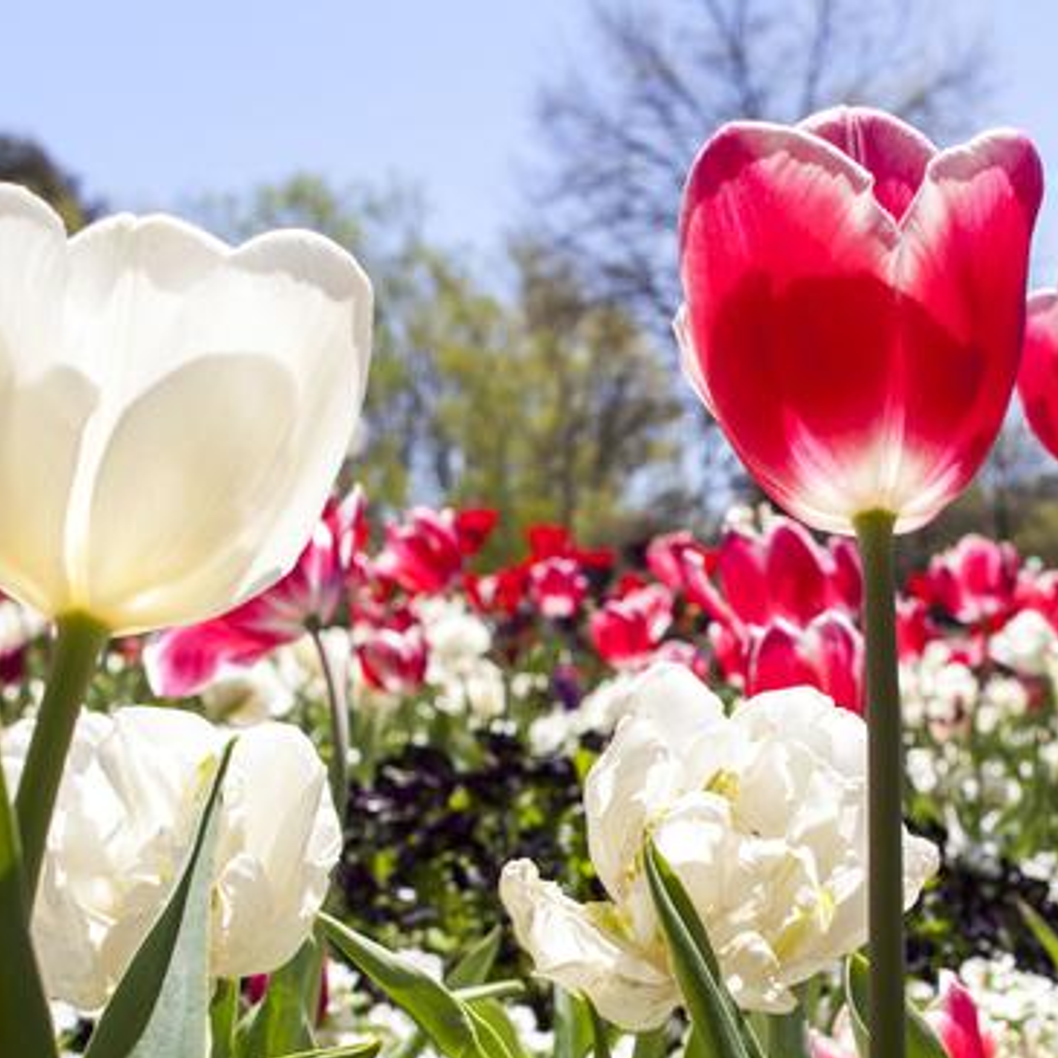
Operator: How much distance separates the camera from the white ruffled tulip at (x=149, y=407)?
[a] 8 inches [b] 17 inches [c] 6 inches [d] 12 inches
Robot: [b] 17 inches
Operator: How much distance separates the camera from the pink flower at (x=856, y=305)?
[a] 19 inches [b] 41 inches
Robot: [a] 19 inches
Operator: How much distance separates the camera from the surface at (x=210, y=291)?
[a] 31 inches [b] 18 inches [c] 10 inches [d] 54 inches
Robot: [b] 18 inches
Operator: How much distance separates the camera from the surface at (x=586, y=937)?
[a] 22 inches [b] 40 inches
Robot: [a] 22 inches
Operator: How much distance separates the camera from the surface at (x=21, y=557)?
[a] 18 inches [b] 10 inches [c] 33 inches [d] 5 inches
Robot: [a] 18 inches
